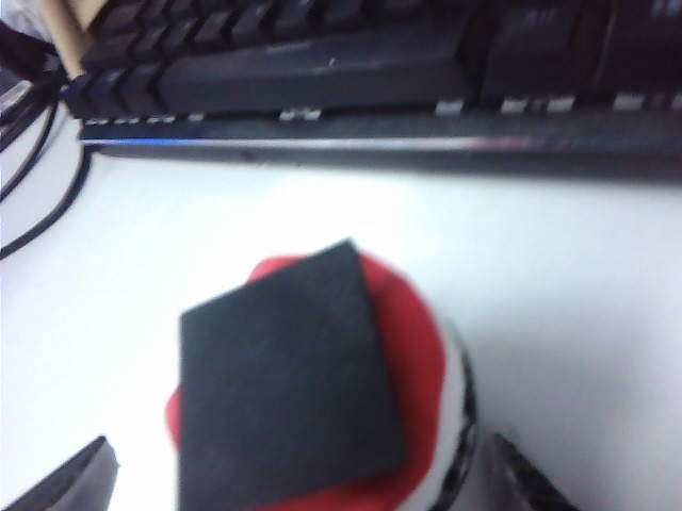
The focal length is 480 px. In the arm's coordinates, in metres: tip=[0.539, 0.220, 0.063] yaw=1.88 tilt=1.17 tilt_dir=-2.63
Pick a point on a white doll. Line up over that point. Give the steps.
White doll: at (424, 367)
Spot straight below the gripper: (301, 442)
Offset right in the picture ≈ 0.031 m
Offset up in the picture ≈ 0.006 m
Picture right, in the arm's axes = (cos(yaw), sin(yaw)) = (cos(1.88), sin(1.88)) = (-0.304, 0.953)
Picture up, in the arm's axes = (-sin(yaw), cos(yaw)) = (-0.953, -0.304)
Move = offset right · picture right + offset up · picture up = 0.031 · (-0.304, 0.953) + 0.006 · (-0.953, -0.304) = (-0.015, 0.028) m
Goal = tip + move = (0.539, 0.220) + (-0.015, 0.028) = (0.524, 0.248) m
Distance to move = √((-0.015)² + 0.028²) = 0.032 m
Lined up already (within 0.02 m)? 0.032 ≥ 0.02, so no
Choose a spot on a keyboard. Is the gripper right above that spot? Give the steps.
Keyboard: at (352, 75)
Spot straight below the gripper: (301, 442)
Offset right in the picture ≈ 0.015 m
Offset up in the picture ≈ 0.090 m
Picture right, in the arm's axes = (cos(yaw), sin(yaw)) = (cos(1.88), sin(1.88)) = (-0.304, 0.953)
Picture up, in the arm's axes = (-sin(yaw), cos(yaw)) = (-0.953, -0.304)
Move = offset right · picture right + offset up · picture up = 0.015 · (-0.304, 0.953) + 0.090 · (-0.953, -0.304) = (-0.090, -0.013) m
Goal = tip + move = (0.539, 0.220) + (-0.090, -0.013) = (0.449, 0.207) m
Distance to move = √((-0.090)² + (-0.013)²) = 0.091 m
Lined up (within 0.02 m)? 0.091 ≥ 0.02, so no
